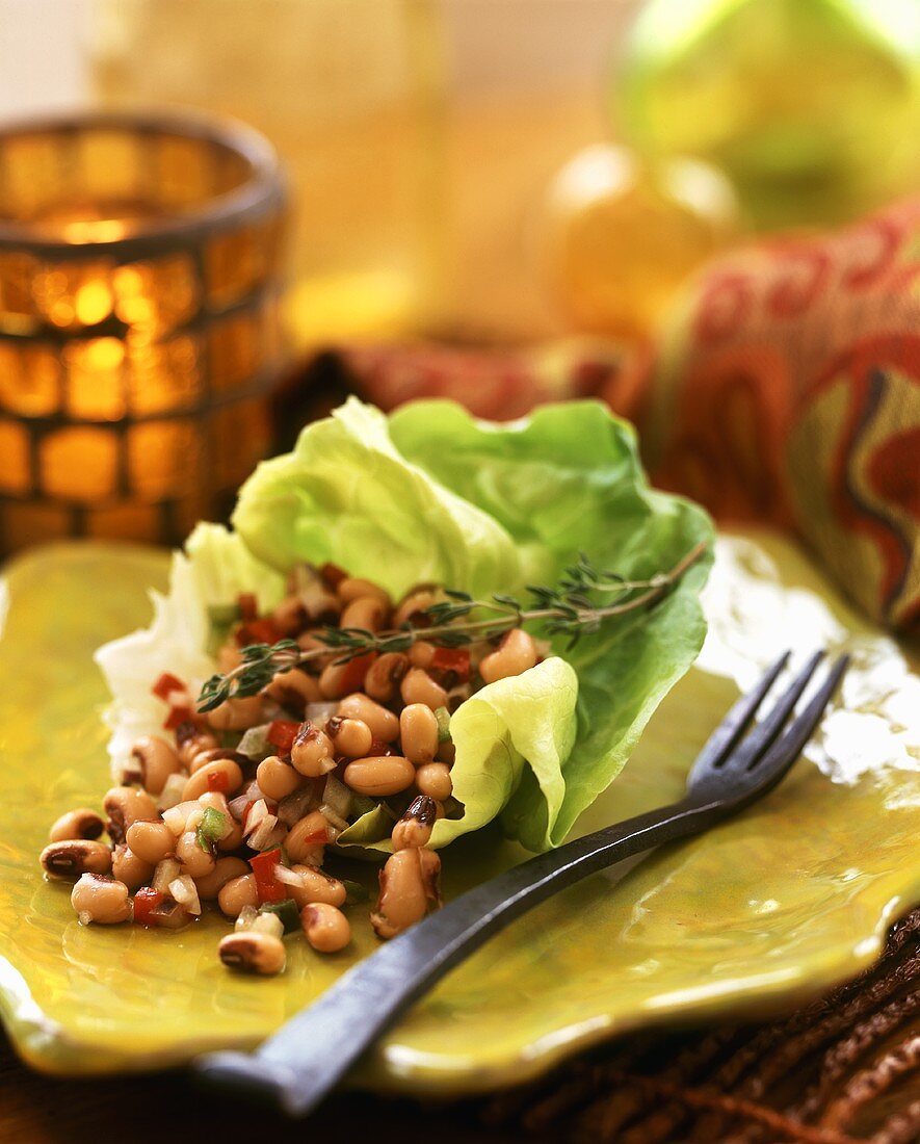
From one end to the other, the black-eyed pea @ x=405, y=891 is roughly 16 millimeters.
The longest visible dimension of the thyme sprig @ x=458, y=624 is 95 millimeters.
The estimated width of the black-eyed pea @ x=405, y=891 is 10 millimeters.
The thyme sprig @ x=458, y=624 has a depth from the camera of 399 millimeters.
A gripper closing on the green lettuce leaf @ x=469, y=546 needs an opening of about 103 millimeters.
